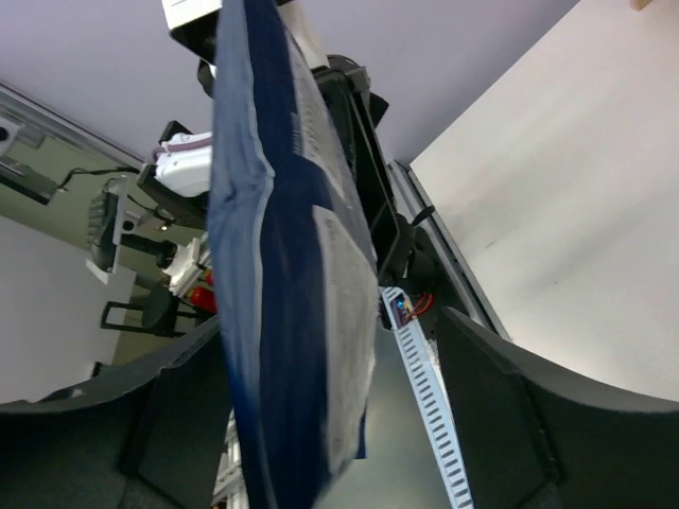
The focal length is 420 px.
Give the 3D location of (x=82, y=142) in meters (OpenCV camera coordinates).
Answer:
(-0.438, -0.195, 0.689)

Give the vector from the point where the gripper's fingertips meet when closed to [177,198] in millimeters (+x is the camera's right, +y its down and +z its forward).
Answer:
(-200, -92, 353)

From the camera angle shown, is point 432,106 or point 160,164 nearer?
point 160,164

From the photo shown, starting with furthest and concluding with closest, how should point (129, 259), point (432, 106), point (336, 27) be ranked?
point (129, 259), point (432, 106), point (336, 27)

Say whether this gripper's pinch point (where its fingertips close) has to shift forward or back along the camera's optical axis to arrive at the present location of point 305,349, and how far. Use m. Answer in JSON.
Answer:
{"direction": "back", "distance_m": 0.074}

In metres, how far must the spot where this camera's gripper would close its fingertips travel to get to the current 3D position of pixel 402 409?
0.47

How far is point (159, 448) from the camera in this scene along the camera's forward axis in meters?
0.07

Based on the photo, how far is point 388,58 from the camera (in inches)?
27.72

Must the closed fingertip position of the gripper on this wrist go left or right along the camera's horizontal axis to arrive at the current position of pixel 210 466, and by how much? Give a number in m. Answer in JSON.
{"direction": "left", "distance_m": 0.031}

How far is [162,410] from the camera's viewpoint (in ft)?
0.25

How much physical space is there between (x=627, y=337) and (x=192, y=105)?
2.309 feet

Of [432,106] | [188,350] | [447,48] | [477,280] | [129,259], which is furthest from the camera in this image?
[129,259]

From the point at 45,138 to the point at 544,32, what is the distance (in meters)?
0.87

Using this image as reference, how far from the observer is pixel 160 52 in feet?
2.10

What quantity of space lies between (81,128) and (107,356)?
2198 millimetres

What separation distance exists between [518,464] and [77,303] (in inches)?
112.98

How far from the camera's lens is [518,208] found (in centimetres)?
56.9

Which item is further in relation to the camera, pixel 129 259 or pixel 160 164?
pixel 129 259

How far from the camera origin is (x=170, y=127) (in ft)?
1.65

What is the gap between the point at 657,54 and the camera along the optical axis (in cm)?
51.3

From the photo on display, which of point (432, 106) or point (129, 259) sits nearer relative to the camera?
point (432, 106)

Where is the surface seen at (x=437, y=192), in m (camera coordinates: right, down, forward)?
(0.159, -0.113, 0.706)

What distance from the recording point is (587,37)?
0.61 meters

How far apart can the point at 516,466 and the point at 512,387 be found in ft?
0.05

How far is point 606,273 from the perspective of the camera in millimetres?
448

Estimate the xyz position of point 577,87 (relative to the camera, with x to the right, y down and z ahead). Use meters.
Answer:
(0.331, -0.243, 0.581)

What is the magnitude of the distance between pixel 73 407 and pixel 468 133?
0.74 metres
